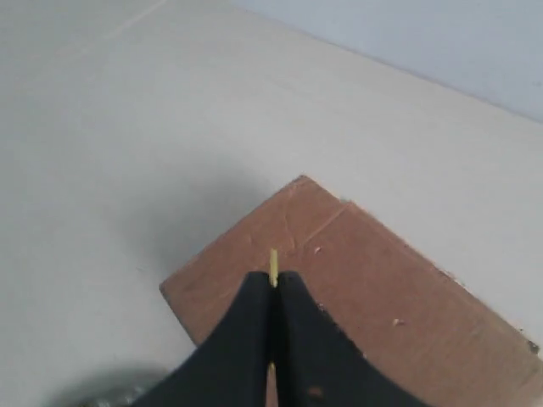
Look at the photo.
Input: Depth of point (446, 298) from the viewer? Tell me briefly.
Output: Around 24 centimetres.
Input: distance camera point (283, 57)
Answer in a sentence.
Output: Point (283, 57) sits about 59 centimetres away.
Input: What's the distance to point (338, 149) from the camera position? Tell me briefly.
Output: 47 centimetres from the camera.
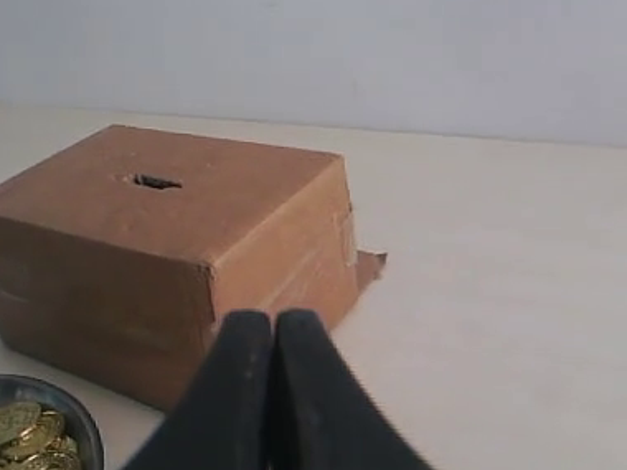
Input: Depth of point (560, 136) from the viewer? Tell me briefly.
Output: Around 69 centimetres.
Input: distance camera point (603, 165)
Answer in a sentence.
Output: Point (603, 165) sits about 65 centimetres away.
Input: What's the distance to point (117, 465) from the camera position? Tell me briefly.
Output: 43 centimetres from the camera.
